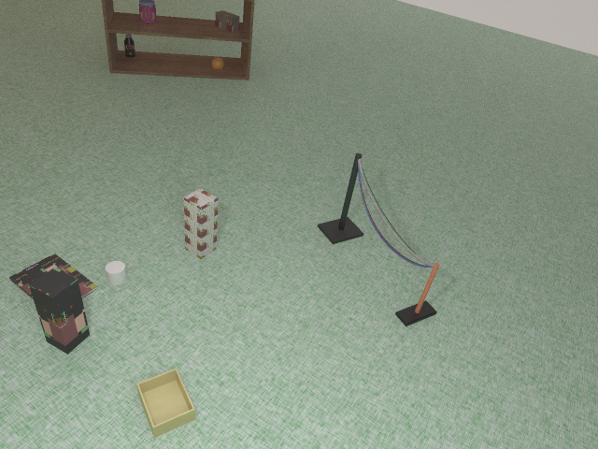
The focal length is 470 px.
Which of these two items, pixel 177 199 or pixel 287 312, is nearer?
pixel 287 312

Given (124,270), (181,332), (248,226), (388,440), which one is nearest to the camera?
(388,440)

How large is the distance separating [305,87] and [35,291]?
197.5cm

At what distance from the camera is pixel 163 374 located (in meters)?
1.069

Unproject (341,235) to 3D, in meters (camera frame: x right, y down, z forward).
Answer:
(0.147, 0.037, 1.608)

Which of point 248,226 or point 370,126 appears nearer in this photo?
point 248,226

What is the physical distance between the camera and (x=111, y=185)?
1.678 m

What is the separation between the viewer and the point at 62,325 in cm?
106.4

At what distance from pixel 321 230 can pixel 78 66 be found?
172.1 cm

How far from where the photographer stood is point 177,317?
125.5cm

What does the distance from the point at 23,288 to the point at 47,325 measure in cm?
22.7

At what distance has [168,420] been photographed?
98.6cm

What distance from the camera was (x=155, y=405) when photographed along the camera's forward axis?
3.444 ft

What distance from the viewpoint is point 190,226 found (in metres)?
1.396

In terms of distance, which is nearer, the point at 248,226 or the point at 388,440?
the point at 388,440

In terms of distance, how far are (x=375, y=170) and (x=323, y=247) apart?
600 millimetres

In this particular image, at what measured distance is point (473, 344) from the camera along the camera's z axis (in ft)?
4.331

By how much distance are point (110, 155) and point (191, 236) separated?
661 millimetres

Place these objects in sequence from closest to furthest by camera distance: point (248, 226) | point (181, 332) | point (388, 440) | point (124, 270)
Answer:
point (388, 440) → point (181, 332) → point (124, 270) → point (248, 226)

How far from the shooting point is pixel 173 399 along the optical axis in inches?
41.97

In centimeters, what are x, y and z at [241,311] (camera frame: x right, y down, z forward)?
(-16.0, 24.4, 130.0)

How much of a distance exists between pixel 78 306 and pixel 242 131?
1.241 m

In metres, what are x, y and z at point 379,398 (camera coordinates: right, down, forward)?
(0.199, 0.426, 1.145)
